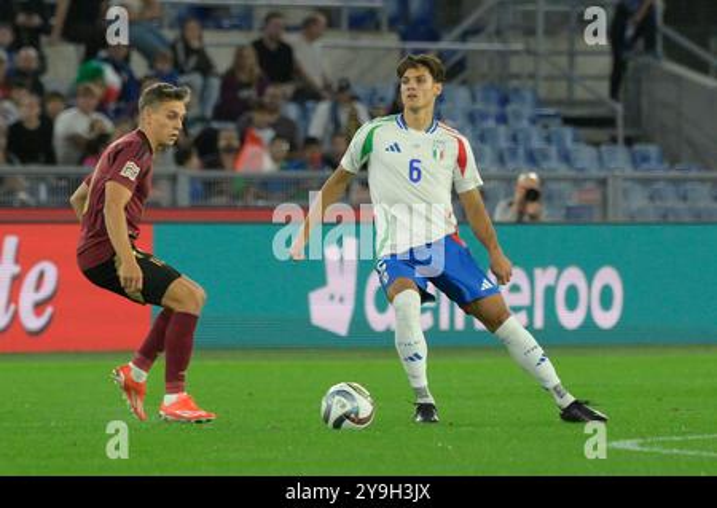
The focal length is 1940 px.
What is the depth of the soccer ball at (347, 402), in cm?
1162.5
